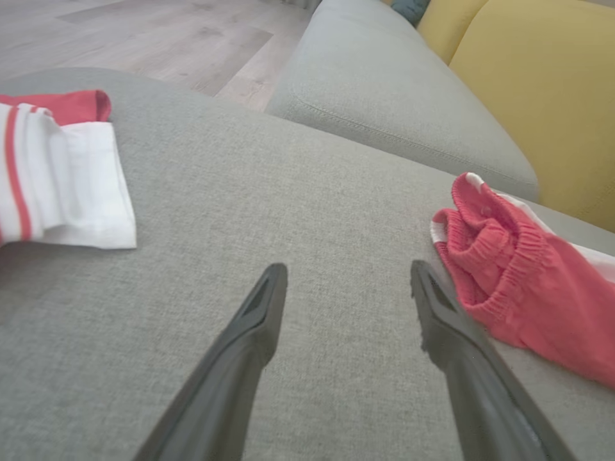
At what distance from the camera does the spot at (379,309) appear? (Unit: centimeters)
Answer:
Around 18 cm.
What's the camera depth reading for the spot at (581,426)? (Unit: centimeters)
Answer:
Around 15 cm.
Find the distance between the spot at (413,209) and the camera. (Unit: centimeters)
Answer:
Around 27 cm.
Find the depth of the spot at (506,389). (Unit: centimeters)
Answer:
Around 6 cm.
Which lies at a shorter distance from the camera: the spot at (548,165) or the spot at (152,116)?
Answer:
The spot at (152,116).
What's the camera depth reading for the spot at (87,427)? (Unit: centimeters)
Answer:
Around 12 cm.
